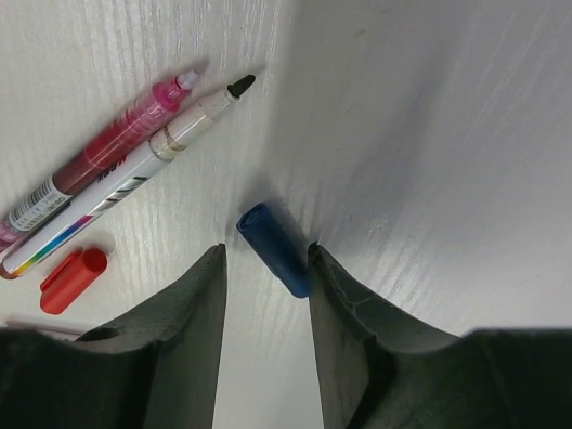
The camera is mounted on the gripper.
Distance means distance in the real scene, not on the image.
**Distance between pixel <307, 225> and pixel <255, 349> please
No need to be exact.**
roughly 3 inches

**How long would a straight line from pixel <397, 299> to pixel <220, 316> be? No need to be exact.**
roughly 3 inches

**Find the distance between pixel <278, 428> and the camera. No need to be exact.**
roughly 11 inches

**Which is farther from the spot the photo was taken from, pixel <287, 78> or pixel <255, 349>?**
pixel <255, 349>

**Pixel <220, 316> is less than 10 inches from camera, true? Write 1 for yes and 0 for no.**
1

